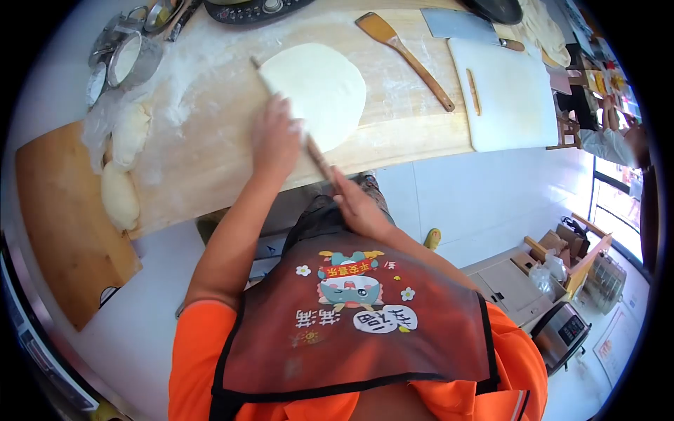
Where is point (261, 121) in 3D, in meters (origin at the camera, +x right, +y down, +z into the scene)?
(-0.123, -0.182, 0.353)

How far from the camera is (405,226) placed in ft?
4.538

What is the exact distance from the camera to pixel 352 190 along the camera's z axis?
40.6 centimetres

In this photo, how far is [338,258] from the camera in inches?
11.04

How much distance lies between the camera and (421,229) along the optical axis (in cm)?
134.7

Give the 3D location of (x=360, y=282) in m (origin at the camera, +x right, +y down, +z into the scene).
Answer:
(0.039, 0.075, 0.253)

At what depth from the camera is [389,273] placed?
25.4cm

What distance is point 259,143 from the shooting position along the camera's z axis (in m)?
0.350

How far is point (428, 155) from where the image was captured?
1.397 feet

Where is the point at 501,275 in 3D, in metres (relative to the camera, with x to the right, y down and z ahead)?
(1.245, 0.395, 1.140)

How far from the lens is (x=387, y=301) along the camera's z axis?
22.8cm

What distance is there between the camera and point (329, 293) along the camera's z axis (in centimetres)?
23.5
